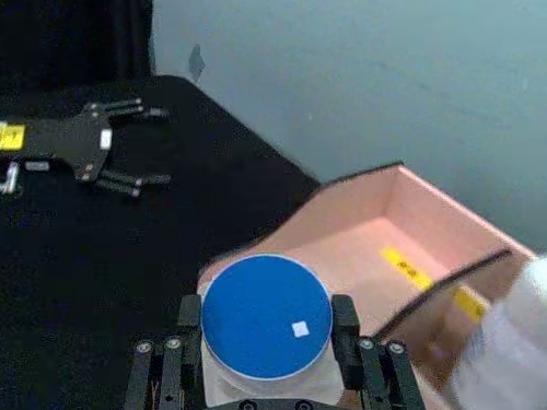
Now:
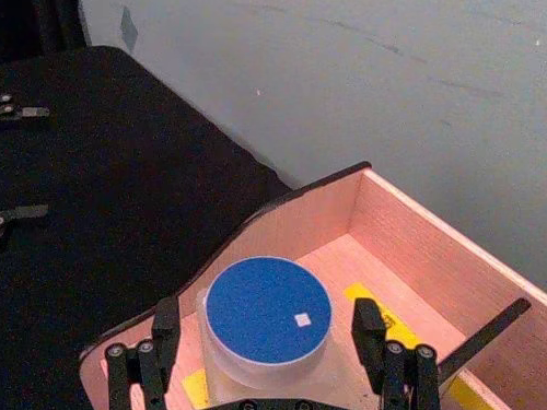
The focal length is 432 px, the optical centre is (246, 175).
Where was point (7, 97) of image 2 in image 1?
[138, 101]
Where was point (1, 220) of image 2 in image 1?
[140, 182]
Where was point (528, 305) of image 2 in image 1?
[510, 254]
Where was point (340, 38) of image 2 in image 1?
[382, 76]
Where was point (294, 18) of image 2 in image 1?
[346, 59]
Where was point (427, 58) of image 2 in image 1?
[448, 92]
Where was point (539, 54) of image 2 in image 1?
[526, 91]
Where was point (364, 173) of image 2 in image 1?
[399, 169]
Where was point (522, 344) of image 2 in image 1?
[507, 285]
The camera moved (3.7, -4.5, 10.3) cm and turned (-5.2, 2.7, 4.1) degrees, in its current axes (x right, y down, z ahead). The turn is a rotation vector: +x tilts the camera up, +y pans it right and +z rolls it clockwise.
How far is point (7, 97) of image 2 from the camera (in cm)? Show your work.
Same point in image 1: (138, 101)
Lens distortion: small
Without the rotation = (138, 101) rotated by (5.2, -2.7, -4.1) degrees = (107, 68)
Disparity in x = 107 - 7 = 100 px
Pixels from centre = 107 - 246 = -139 px
Depth = (focal length * move right - pixels from centre * move ahead) / disparity = (432 * 3.7 - (-139) * 10.3) / 100 = (1598.4 - (-1431.7)) / 100 = 3030.1 / 100 = 30.3 cm
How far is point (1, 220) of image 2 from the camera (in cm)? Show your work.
Same point in image 1: (140, 182)
Lens distortion: small
Without the rotation = (140, 182) rotated by (5.2, -2.7, -4.1) degrees = (117, 151)
Disparity in x = 117 - 1 = 116 px
Pixels from centre = 117 - 246 = -129 px
Depth = (focal length * move right - pixels from centre * move ahead) / disparity = (432 * 3.7 - (-129) * 10.3) / 116 = (1598.4 - (-1328.7)) / 116 = 2927.1 / 116 = 25.2 cm
